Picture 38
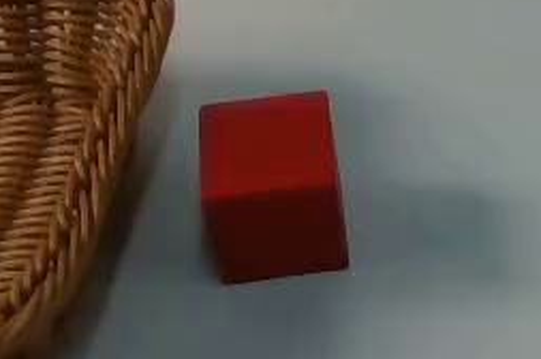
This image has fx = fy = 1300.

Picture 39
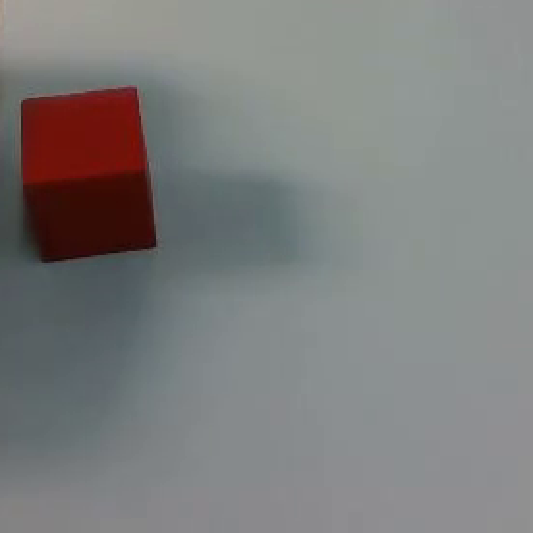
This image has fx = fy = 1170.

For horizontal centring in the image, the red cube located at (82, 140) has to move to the right.
